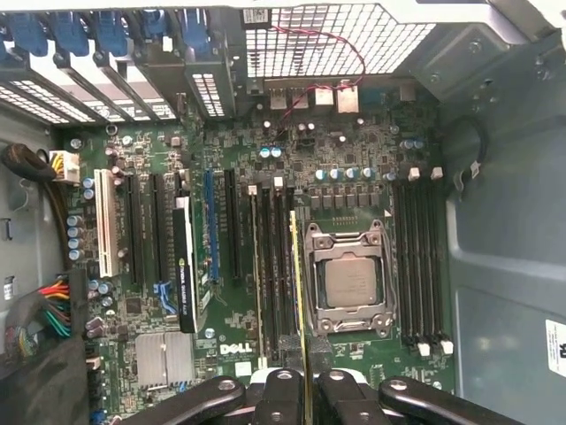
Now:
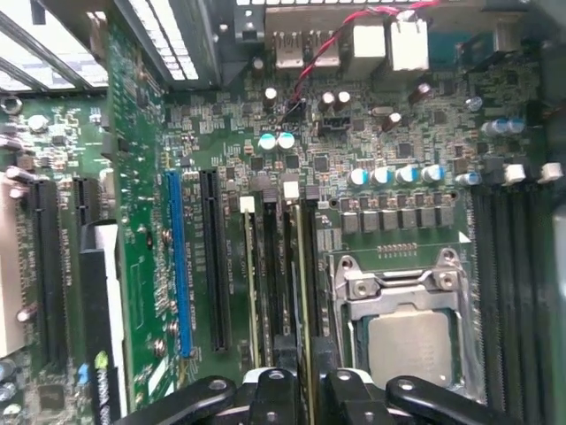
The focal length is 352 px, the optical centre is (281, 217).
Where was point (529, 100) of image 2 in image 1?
[429, 127]
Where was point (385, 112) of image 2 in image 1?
[337, 134]
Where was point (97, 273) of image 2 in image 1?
[180, 219]
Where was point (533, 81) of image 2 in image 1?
[432, 115]
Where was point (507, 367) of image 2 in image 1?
[413, 294]
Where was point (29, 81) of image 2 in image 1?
[124, 115]
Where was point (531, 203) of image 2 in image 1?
[429, 192]
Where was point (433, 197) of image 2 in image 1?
[368, 188]
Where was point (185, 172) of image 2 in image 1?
[214, 170]
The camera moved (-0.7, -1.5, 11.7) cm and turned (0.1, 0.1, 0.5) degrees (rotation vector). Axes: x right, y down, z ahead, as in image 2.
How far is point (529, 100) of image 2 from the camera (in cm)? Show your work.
Match in image 1: (429, 127)
Lens distortion: small
Corrected for the turn = (429, 127) rotated by (-0.1, -0.1, -0.5) degrees = (427, 126)
Parallax in x = 427 - 529 = -102 px
Pixels from centre = 427 - 281 = 146 px
Depth = (focal length * move right - pixels from centre * move ahead) / parallax = (352 * (-0.7) - 146 * 11.7) / (-102) = (-246.4 - 1708.2) / (-102) = -1954.6 / (-102) = 19.2 cm
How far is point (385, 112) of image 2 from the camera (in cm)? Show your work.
Match in image 1: (337, 134)
Lens distortion: small
Corrected for the turn = (337, 134) rotated by (-0.1, -0.1, -0.5) degrees = (336, 134)
Parallax in x = 336 - 385 = -49 px
Pixels from centre = 336 - 281 = 55 px
Depth = (focal length * move right - pixels from centre * move ahead) / parallax = (352 * (-0.7) - 55 * 11.7) / (-49) = (-246.4 - 643.5) / (-49) = -889.9 / (-49) = 18.2 cm
